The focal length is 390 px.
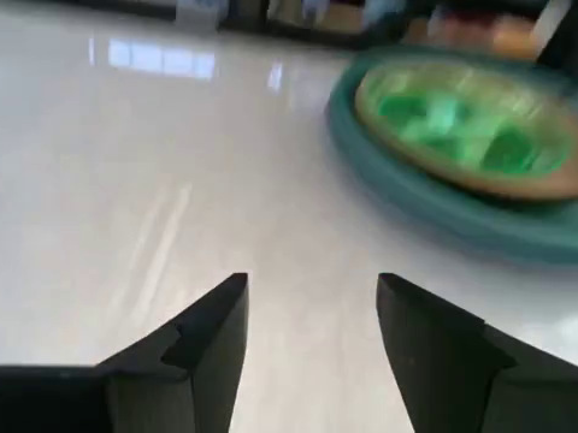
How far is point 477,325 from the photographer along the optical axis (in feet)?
0.24

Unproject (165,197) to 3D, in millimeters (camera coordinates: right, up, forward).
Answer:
(-86, 13, 268)

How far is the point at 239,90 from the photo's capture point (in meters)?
0.40

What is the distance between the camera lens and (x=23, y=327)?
0.18 meters

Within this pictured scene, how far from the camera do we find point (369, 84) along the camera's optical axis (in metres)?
0.34

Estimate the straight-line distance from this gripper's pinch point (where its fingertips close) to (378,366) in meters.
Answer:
0.11

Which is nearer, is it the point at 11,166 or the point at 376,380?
the point at 376,380

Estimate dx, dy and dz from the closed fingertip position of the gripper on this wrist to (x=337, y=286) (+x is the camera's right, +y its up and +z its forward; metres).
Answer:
(0.022, -0.022, 0.122)

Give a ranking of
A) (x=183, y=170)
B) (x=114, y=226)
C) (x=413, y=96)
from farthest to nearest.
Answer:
(x=413, y=96), (x=183, y=170), (x=114, y=226)

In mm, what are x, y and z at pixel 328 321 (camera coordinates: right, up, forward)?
(21, -58, 213)

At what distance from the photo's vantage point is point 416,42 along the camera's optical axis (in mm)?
467

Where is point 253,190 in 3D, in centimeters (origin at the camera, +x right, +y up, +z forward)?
(-2.6, 1.9, 28.7)

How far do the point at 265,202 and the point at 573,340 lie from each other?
0.20m

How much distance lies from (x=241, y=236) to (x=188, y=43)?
32.4 cm

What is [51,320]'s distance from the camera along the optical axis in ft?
0.62

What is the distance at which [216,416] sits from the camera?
0.236ft

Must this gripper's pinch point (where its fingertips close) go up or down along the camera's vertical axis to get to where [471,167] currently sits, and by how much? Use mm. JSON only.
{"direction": "up", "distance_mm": 54}

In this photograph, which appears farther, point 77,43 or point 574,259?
point 77,43

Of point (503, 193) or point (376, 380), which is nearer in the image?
point (376, 380)

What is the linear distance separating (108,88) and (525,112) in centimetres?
38.4

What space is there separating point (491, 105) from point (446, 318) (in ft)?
1.11

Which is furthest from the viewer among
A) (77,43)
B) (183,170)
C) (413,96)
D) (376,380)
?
(77,43)

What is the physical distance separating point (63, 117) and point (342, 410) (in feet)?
1.03

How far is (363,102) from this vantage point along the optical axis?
32.2 centimetres

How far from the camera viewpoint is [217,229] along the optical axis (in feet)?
0.83

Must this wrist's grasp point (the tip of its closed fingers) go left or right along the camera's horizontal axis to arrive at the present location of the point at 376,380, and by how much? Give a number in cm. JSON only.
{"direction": "right", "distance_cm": 3.7}

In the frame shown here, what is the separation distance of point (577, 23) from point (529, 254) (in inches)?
12.83
